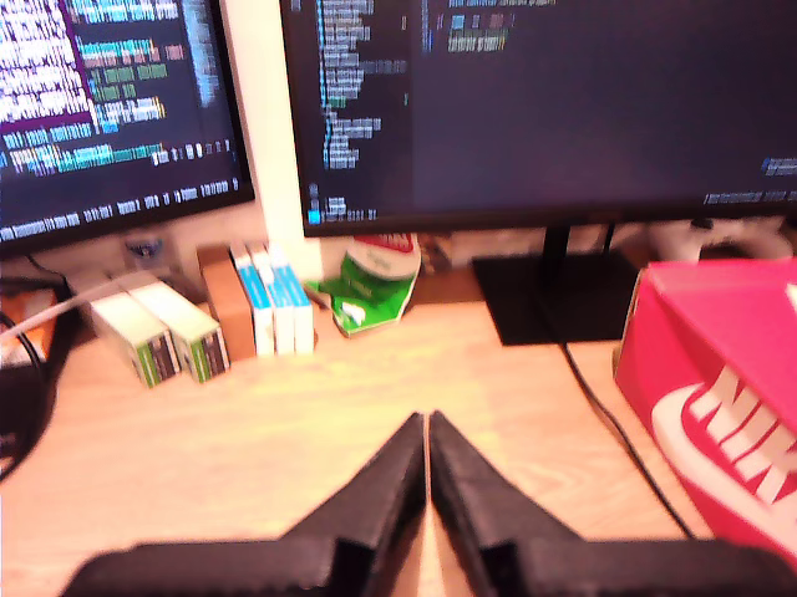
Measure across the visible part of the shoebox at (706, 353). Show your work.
Real size ~ 18.8 cm
Edge pixels: (706, 264), (706, 521)
Apparent size = 521 - 264 = 257 px
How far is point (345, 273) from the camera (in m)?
0.623
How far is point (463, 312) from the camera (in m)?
0.595
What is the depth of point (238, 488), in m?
0.401
